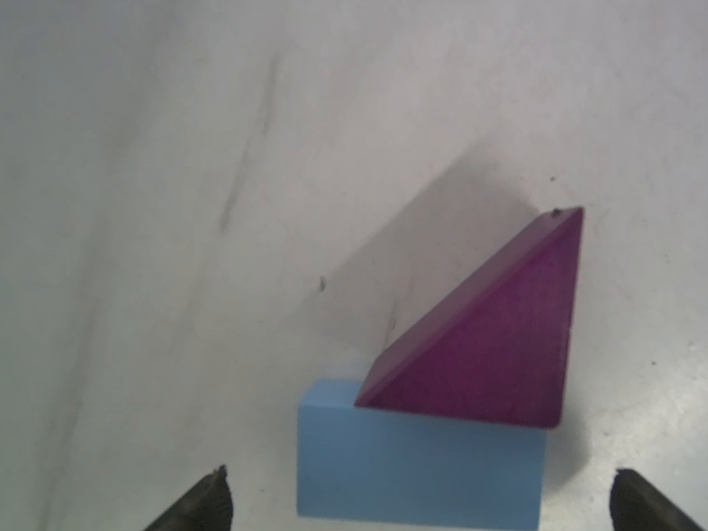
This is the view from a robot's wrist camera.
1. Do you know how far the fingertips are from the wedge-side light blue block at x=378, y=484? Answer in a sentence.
The distance separating the wedge-side light blue block at x=378, y=484 from the fingertips is 0.4 in.
